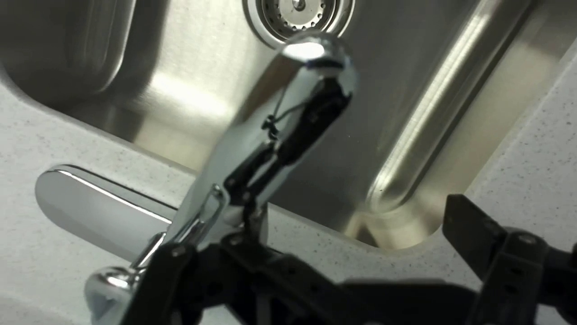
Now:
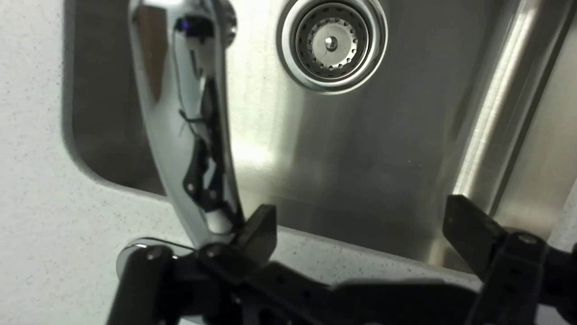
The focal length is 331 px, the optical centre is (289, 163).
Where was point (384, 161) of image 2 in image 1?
[326, 132]
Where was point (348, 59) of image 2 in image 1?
[312, 23]
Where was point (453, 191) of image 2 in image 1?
[381, 171]
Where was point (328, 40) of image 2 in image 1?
[296, 0]
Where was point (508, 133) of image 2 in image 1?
[439, 127]
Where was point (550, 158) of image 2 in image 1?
[463, 156]
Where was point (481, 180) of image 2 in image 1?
[406, 165]
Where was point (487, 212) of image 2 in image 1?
[405, 194]
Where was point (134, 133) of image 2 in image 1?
[73, 53]
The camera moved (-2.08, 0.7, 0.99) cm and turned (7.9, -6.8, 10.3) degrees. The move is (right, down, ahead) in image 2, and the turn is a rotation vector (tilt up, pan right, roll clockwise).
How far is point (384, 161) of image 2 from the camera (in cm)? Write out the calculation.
Same point in image 1: (326, 132)
Lens distortion: small
With the camera's turn undone = (326, 132) rotated by (-7.9, 6.8, -10.3) degrees = (364, 168)
Disparity in x = 364 - 384 = -20 px
Pixels from centre = 364 - 289 = 75 px
Depth = (focal length × move right - pixels from centre × move ahead) / disparity = (331 × (-2.08) - 75 × 0.99) / (-20) = (-688.48 - 74.25) / (-20) = -762.73 / (-20) = 38.1 cm
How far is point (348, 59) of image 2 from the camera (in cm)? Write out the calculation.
Same point in image 1: (312, 23)
Lens distortion: small
With the camera's turn undone = (312, 23) rotated by (-7.9, 6.8, -10.3) degrees = (329, 68)
Disparity in x = 329 - 348 = -19 px
Pixels from centre = 329 - 289 = 40 px
Depth = (focal length × move right - pixels from centre × move ahead) / disparity = (331 × (-2.08) - 40 × 0.99) / (-19) = (-688.48 - 39.6) / (-19) = -728.08 / (-19) = 38.3 cm
